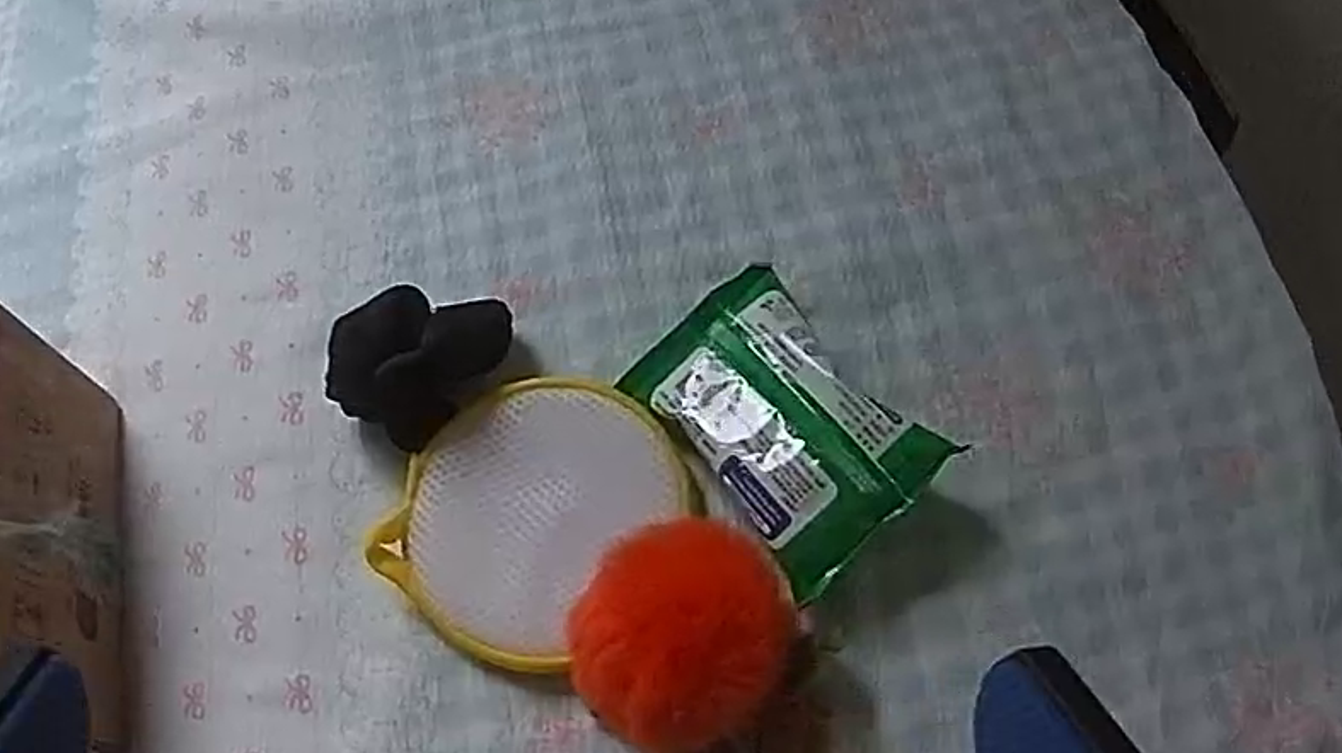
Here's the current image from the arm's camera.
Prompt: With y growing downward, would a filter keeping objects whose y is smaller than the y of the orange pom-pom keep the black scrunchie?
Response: Yes.

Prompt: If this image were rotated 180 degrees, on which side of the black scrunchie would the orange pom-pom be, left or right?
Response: Left.

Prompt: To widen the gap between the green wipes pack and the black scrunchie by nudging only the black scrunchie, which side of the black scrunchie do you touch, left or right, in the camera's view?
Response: Right.

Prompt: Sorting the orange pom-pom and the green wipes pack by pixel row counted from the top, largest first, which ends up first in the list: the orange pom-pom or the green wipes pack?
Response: The orange pom-pom.

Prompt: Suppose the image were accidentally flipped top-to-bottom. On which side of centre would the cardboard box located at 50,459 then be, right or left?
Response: Left.

